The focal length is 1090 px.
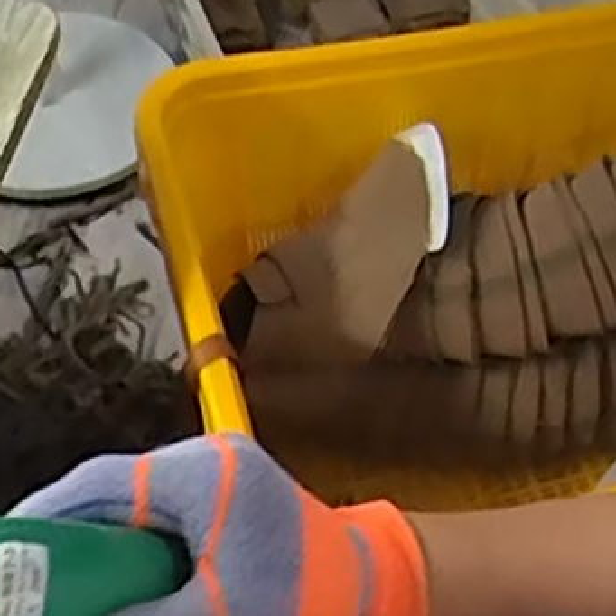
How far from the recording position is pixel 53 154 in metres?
1.437

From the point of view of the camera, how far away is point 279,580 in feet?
1.201

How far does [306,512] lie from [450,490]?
82.5cm

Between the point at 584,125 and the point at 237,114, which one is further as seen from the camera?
the point at 584,125

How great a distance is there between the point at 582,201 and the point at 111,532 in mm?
748

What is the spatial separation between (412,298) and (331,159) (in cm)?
18.4

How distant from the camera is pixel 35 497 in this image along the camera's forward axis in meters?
0.360

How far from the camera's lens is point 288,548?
1.220ft

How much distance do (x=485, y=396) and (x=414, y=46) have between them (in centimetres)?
35.5

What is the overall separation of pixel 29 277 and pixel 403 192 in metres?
0.571

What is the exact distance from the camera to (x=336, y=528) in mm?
393

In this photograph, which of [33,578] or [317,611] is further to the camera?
[317,611]

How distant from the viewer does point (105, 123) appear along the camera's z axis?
4.831ft

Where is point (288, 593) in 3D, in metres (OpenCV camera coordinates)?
(-0.006, 0.094, 0.367)

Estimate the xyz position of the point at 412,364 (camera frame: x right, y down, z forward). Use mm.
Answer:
(103, 55, 1073)

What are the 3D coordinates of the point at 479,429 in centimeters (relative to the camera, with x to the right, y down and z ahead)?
(17.6, 12.4, 112.2)

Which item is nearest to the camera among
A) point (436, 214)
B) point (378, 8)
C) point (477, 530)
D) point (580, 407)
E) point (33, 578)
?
point (33, 578)

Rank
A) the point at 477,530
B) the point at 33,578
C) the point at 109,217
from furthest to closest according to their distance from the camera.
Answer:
1. the point at 109,217
2. the point at 477,530
3. the point at 33,578

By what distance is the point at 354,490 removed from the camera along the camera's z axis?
1.179 metres

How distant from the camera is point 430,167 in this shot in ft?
3.333

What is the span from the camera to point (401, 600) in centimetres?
39.9

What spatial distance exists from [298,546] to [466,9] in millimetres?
1300

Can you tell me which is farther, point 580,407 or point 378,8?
point 378,8
